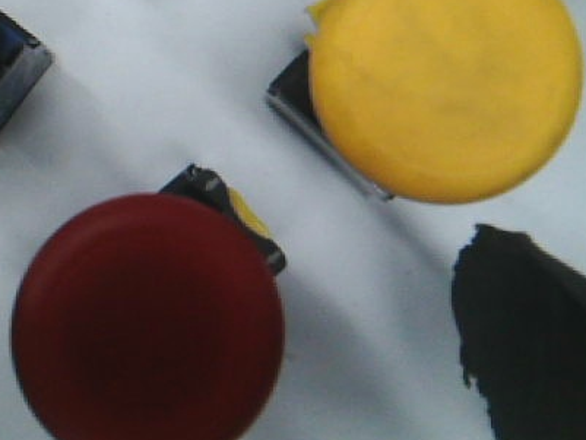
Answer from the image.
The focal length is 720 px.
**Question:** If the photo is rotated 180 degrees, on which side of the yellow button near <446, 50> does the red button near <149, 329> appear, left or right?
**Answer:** Right

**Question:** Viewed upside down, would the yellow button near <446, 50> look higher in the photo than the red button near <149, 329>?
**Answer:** No

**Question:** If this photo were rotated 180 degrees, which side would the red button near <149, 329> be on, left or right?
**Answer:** Right

